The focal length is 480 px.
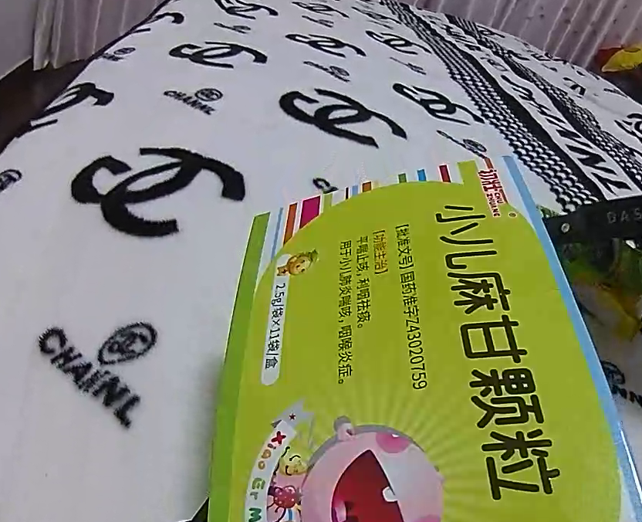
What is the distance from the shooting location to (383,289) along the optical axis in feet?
0.412

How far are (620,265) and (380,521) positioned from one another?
264 millimetres

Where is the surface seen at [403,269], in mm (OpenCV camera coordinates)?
(22, 2, 128)

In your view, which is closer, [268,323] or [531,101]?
[268,323]

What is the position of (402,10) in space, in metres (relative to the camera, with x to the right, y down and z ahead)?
(0.193, -0.751, 1.259)

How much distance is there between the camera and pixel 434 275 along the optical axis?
0.124m

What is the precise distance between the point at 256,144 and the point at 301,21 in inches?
19.72

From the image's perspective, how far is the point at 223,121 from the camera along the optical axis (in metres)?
0.375

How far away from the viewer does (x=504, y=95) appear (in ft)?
2.240

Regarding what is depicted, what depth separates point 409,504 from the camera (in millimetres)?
81

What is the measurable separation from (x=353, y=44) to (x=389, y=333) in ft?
2.245

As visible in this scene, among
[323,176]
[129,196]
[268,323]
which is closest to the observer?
[268,323]

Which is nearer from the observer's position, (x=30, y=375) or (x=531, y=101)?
(x=30, y=375)

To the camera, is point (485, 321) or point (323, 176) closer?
point (485, 321)

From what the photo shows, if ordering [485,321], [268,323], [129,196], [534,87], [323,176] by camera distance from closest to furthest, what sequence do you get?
[485,321]
[268,323]
[129,196]
[323,176]
[534,87]

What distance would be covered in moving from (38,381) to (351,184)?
0.236 metres

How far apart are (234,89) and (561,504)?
43.7cm

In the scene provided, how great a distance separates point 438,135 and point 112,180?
315 millimetres

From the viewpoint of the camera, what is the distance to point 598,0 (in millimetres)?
1835

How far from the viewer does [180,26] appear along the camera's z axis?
591 mm

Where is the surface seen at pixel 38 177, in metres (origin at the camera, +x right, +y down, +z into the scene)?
(-0.193, -0.064, 0.278)

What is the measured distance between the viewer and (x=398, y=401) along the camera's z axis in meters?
0.099

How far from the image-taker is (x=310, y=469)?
0.094m
